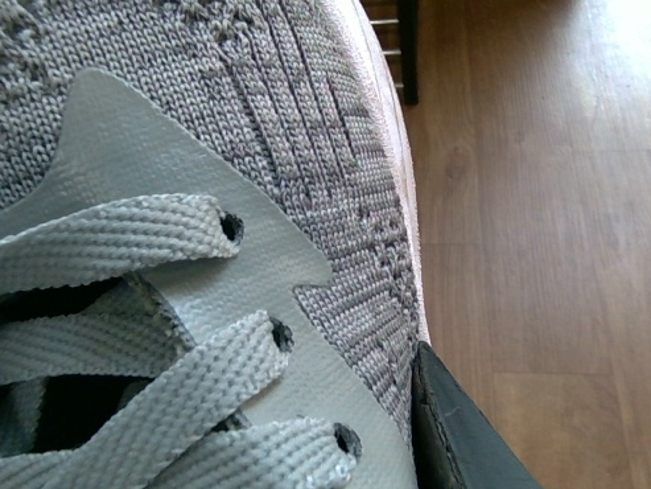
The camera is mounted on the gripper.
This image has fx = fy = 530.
<question>what's the real distance the spot at pixel [24, 399] to the spot at pixel [600, 397]</question>
<answer>roughly 50 cm</answer>
<question>How far from the spot at pixel [647, 331] is the spot at pixel [499, 38]?</question>
<answer>roughly 43 cm</answer>
<question>What's the range from the camera to the spot at pixel [647, 331]?</question>
<answer>roughly 48 cm</answer>
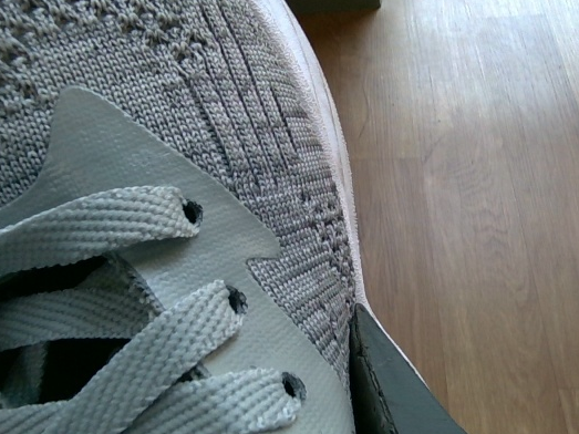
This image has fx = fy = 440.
<question>what's the real distance the spot at pixel [384, 376] to the spot at pixel [109, 392]</question>
<answer>roughly 4 cm</answer>
<question>How far from the spot at pixel [40, 68] is the spot at pixel [575, 378]?</question>
<answer>roughly 50 cm</answer>
<question>What's the range from the camera to the spot at pixel [109, 392]?</question>
<answer>roughly 6 cm</answer>
